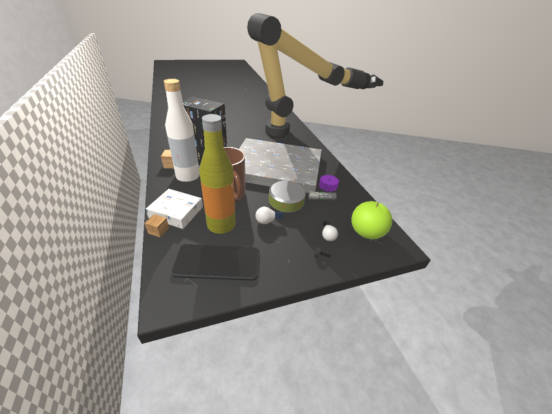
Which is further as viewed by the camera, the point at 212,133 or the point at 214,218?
the point at 214,218

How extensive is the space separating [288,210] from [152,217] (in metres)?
0.282

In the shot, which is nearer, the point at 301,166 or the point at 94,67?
the point at 301,166

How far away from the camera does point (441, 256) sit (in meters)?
1.638

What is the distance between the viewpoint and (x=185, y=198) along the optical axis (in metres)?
0.591

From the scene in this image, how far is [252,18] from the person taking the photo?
699mm

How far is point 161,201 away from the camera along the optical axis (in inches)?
22.81

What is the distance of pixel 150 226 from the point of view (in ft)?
1.723

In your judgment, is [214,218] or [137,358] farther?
[137,358]

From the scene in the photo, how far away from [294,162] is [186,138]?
282 mm

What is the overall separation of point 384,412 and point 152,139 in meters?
1.272

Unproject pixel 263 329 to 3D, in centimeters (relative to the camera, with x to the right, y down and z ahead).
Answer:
(-5.5, 55.6, 123.0)

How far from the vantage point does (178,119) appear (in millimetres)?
589

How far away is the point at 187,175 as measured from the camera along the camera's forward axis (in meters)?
0.674

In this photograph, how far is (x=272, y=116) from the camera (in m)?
0.885

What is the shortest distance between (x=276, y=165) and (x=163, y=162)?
11.73 inches

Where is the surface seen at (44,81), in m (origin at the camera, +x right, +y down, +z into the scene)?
(-0.695, -0.376, 0.813)
